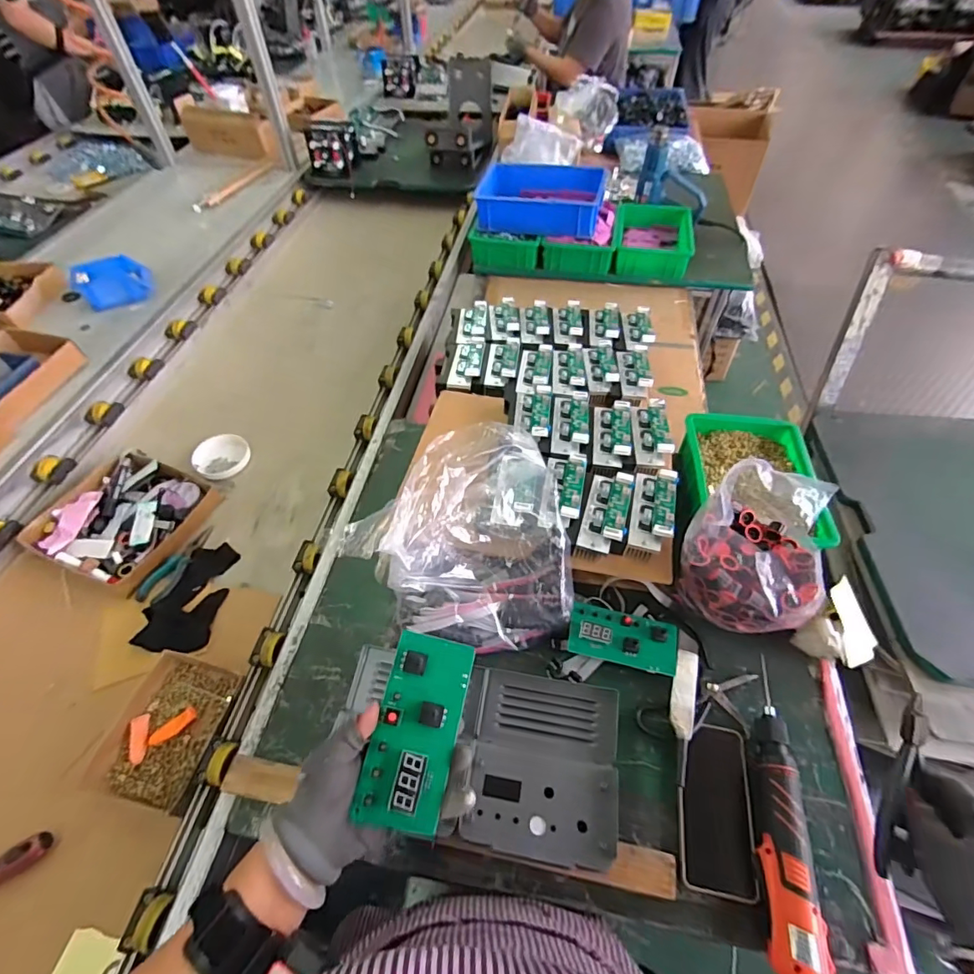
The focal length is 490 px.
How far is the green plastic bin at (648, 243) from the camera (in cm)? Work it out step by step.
Opposite edges: (612, 243), (695, 243)
True size ≈ 20.7 cm
Apparent size = 695 - 612 = 83 px
Depth = focal length * true size / apparent size = 490 * 20.7 / 83 = 122.2 cm
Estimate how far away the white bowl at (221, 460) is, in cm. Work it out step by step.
Opposite edges: (190, 457), (250, 457)
True size ≈ 11.7 cm
Apparent size = 250 - 190 = 60 px
Depth = focal length * true size / apparent size = 490 * 11.7 / 60 = 95.5 cm
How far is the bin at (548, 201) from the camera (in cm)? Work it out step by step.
Opposite edges: (474, 195), (602, 202)
True size ≈ 31.7 cm
Apparent size = sqrt((602 - 474)^2 + (202 - 195)^2) = 128 px
Depth = focal length * true size / apparent size = 490 * 31.7 / 128 = 121.4 cm
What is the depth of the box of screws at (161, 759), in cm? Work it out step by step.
Opposite edges: (195, 658), (128, 801)
True size ≈ 20.7 cm
Apparent size = sqrt((195 - 128)^2 + (801 - 658)^2) = 158 px
Depth = focal length * true size / apparent size = 490 * 20.7 / 158 = 64.2 cm
